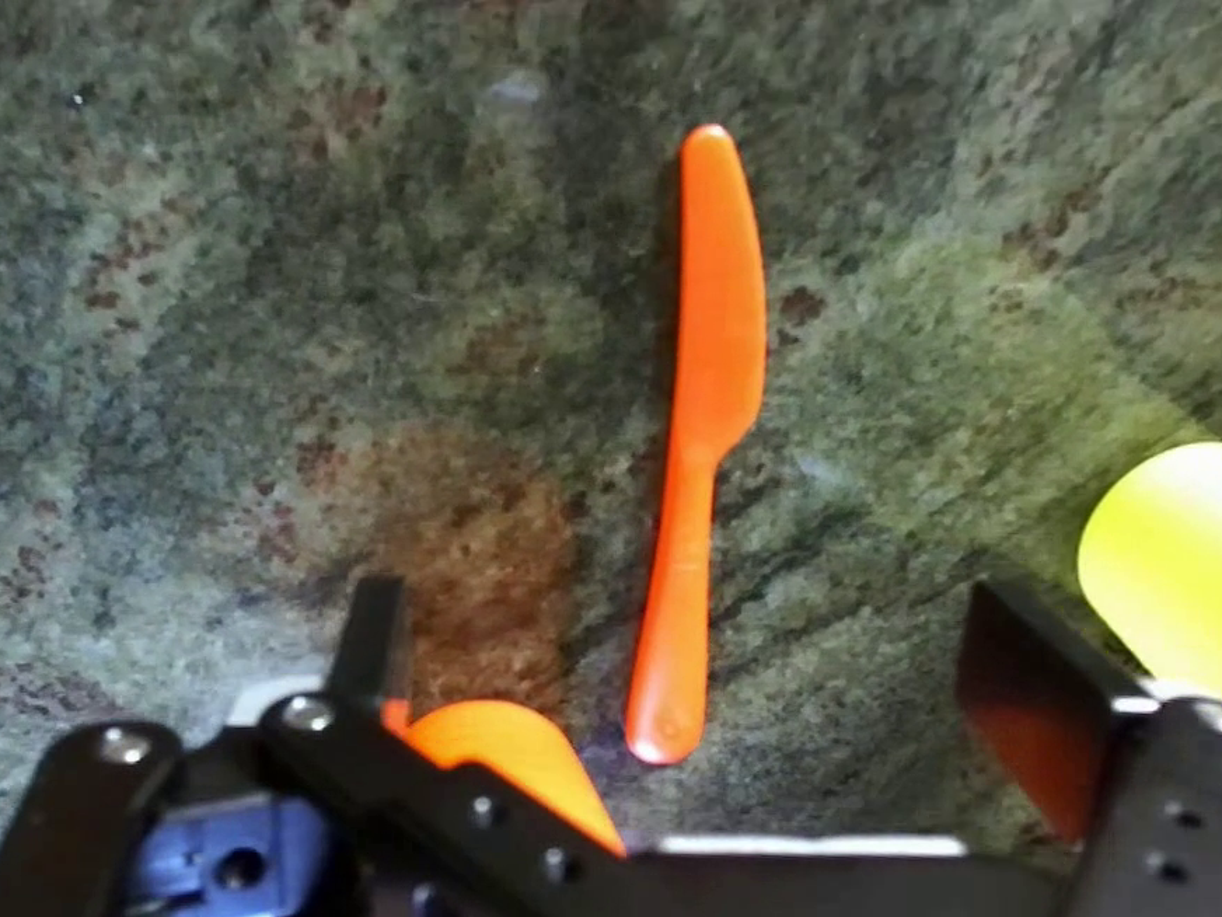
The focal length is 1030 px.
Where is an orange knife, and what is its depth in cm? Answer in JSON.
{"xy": [721, 373], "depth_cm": 25.2}
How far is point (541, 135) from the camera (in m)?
0.227
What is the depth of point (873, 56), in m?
0.229
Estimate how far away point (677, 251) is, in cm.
24.2
